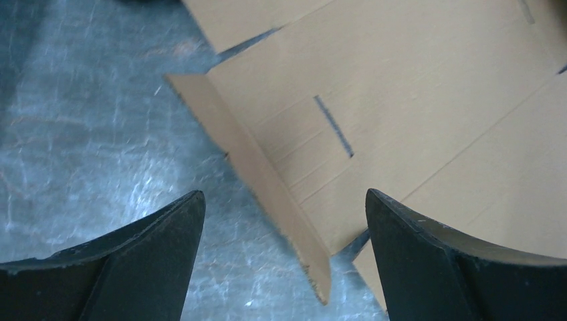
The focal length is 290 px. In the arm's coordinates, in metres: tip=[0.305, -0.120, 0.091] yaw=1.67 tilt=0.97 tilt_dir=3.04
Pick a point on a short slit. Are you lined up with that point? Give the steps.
Short slit: pixel (333, 126)
Where the gripper would land if it went straight down: (258, 191)
Offset right in the picture ≈ 0.065 m
Offset up in the picture ≈ 0.053 m
Picture right, in the arm's axes = (cos(yaw), sin(yaw)) = (cos(1.67), sin(1.67)) = (-0.099, 0.995)
Picture up, in the arm's axes = (-sin(yaw), cos(yaw)) = (-0.995, -0.099)
Move = offset right × picture right + offset up × picture up = 0.065 × (-0.099, 0.995) + 0.053 × (-0.995, -0.099) = (-0.059, 0.059) m
Target = tip + move = (0.305, -0.120) + (-0.059, 0.059) = (0.246, -0.061) m
Length of the move = √((-0.059)² + 0.059²) = 0.083 m
Lined up (within 0.02 m)? 0.083 ≥ 0.02, so no
